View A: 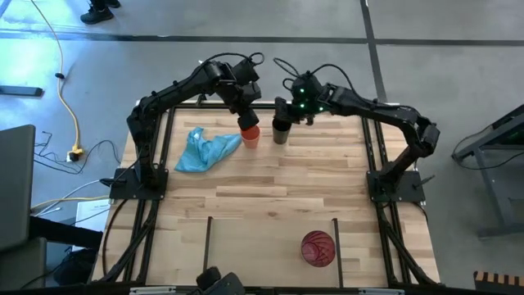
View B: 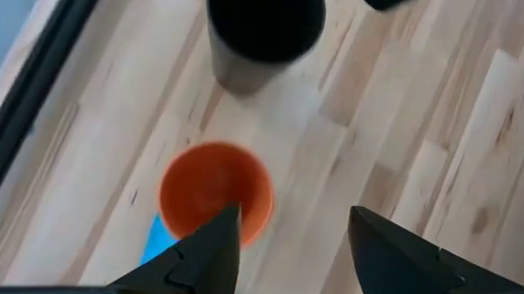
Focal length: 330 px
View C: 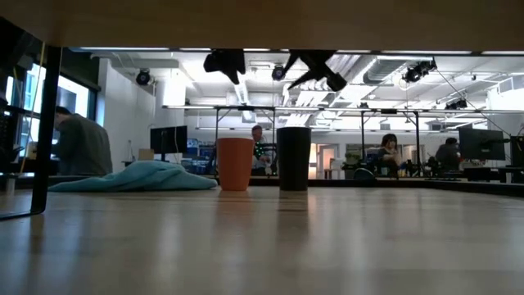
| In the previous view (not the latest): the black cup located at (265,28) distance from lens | 29.8 centimetres |
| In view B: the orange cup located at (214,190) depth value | 31.4 centimetres |
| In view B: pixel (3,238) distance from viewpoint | 29.7 centimetres |
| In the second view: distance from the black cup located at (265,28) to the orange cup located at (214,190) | 15.5 centimetres |
